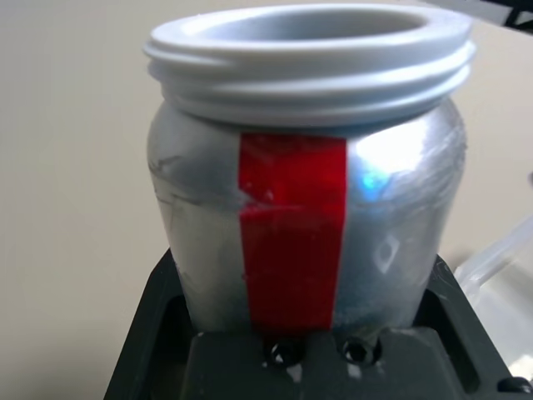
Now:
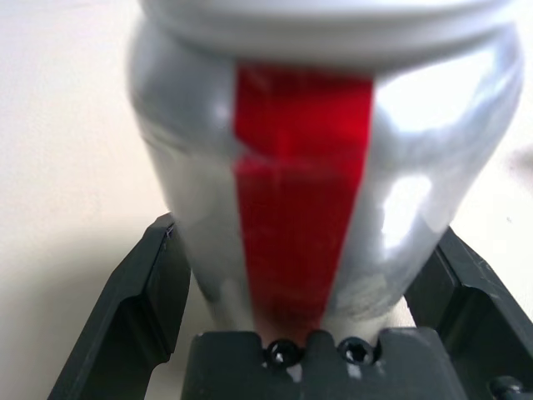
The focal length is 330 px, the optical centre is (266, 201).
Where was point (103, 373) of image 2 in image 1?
on the gripper
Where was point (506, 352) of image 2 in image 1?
on the gripper
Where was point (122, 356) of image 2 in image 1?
on the gripper
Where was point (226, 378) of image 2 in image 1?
on the gripper
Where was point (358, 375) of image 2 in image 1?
on the gripper
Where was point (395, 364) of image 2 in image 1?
on the gripper
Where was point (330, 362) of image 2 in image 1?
on the gripper
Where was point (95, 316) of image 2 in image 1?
on the gripper
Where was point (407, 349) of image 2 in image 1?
on the gripper
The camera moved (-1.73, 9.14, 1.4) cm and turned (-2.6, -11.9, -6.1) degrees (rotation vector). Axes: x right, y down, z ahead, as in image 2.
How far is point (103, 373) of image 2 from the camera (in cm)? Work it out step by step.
In image 1: it moves with the camera, so can't triangulate
Depth ≈ 6.8 cm
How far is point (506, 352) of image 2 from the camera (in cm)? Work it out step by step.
In image 1: it moves with the camera, so can't triangulate
Depth ≈ 6.8 cm
